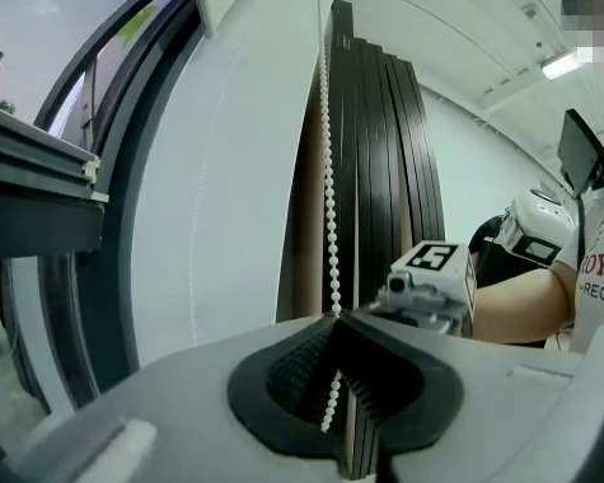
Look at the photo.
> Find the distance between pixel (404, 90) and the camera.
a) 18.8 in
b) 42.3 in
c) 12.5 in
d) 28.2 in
a) 18.8 in
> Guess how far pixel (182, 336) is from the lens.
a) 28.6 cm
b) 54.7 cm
a) 28.6 cm
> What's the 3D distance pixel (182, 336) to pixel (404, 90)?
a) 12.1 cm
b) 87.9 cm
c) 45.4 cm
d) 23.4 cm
b) 87.9 cm
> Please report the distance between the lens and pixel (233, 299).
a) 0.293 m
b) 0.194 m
a) 0.293 m
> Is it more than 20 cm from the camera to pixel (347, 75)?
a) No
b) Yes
b) Yes
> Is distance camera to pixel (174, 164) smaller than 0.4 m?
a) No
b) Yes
b) Yes
